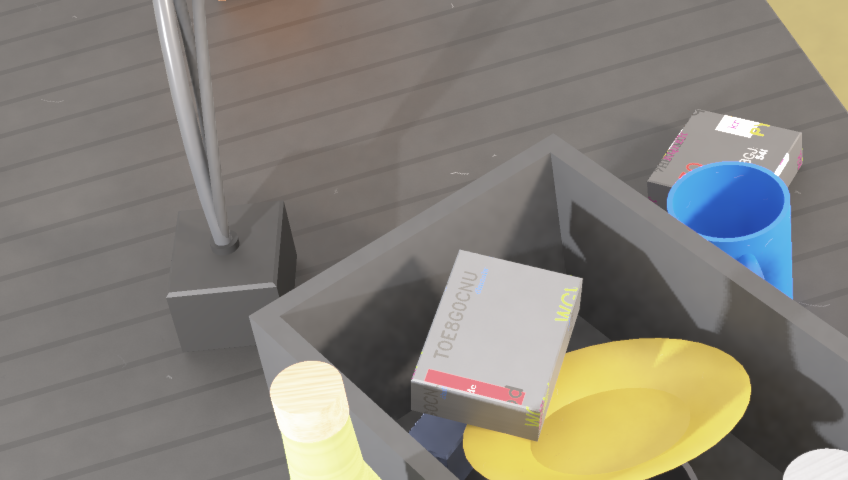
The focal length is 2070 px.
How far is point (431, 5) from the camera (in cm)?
143.4
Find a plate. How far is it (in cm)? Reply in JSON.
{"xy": [622, 414], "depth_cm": 102.2}
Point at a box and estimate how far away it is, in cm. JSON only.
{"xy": [496, 345], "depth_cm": 102.3}
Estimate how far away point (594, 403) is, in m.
1.039
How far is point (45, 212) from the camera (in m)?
1.324
